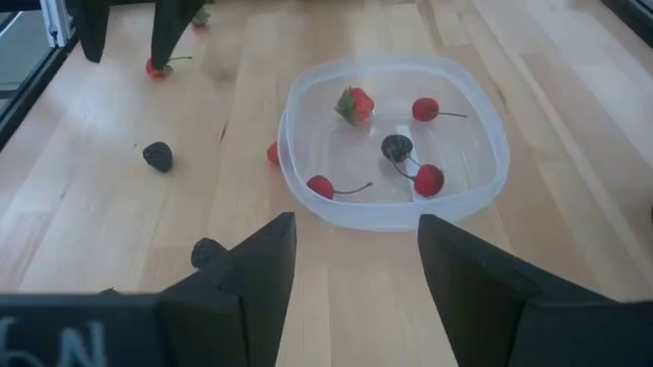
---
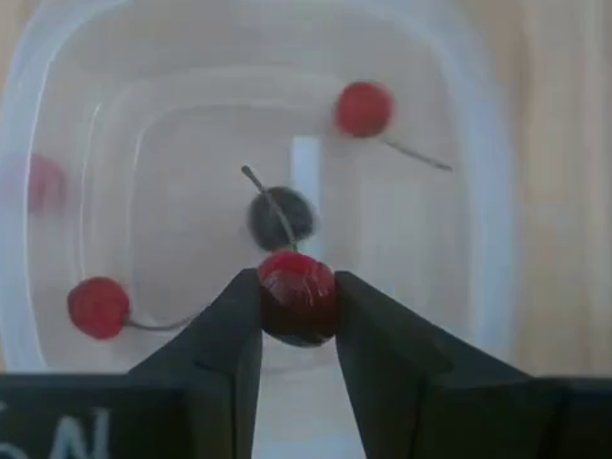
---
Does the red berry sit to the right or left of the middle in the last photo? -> left
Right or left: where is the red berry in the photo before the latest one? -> right
